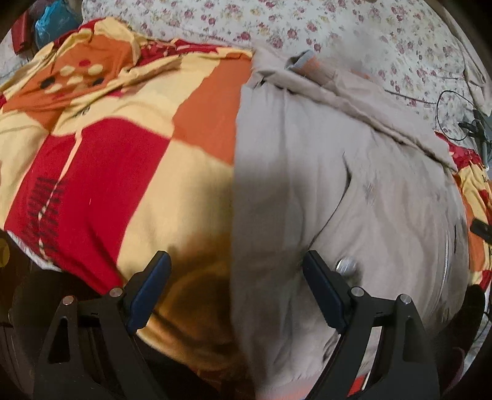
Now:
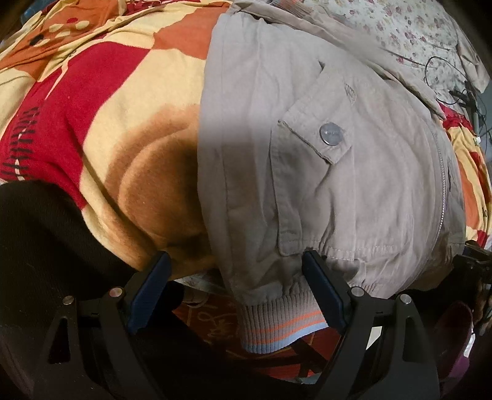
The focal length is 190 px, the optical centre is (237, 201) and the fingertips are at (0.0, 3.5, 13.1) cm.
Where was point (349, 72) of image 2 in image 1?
[372, 167]
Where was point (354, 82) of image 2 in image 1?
[376, 175]
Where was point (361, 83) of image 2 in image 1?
[382, 178]
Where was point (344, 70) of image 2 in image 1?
[368, 164]
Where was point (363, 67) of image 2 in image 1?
[384, 149]
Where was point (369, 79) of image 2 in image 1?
[390, 169]
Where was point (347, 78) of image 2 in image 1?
[370, 175]
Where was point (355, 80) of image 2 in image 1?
[377, 173]
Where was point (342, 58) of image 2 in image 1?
[365, 145]
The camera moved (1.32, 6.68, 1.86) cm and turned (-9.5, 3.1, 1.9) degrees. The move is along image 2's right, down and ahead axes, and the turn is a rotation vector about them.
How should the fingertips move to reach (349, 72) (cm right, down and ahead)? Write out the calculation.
In image 1: (372, 167)
Lens distortion: too large to triangulate
Estimated depth ≈ 14.0 cm
Right of the camera ≈ 11.9 cm
Down from the camera ≈ -13.7 cm
Offset = (right, down, depth) - fingertips = (11.9, -13.7, 14.0) - (0.0, 3.5, 13.1) = (11.9, -17.2, 0.9) cm
Is that point where the fingertips would close? no
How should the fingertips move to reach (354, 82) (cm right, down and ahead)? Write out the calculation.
In image 1: (376, 175)
Lens distortion: too large to triangulate
Estimated depth ≈ 13.6 cm
Right of the camera ≈ 11.9 cm
Down from the camera ≈ -12.1 cm
Offset = (right, down, depth) - fingertips = (11.9, -12.1, 13.6) - (0.0, 3.5, 13.1) = (11.9, -15.6, 0.5) cm
Is that point where the fingertips would close? no
